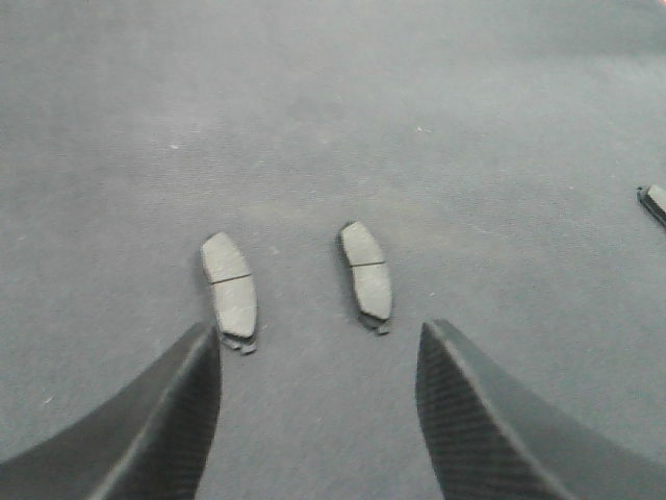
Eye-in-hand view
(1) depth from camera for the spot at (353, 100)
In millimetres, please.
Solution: Estimated at 615 mm.
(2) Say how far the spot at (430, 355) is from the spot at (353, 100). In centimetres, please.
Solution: About 53 cm.
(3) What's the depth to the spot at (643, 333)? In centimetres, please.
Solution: 47 cm.
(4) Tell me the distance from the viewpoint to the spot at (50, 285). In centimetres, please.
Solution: Depth: 41 cm.
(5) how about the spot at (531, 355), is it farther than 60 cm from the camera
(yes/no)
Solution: No.
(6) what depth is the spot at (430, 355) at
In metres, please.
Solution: Its depth is about 0.11 m.
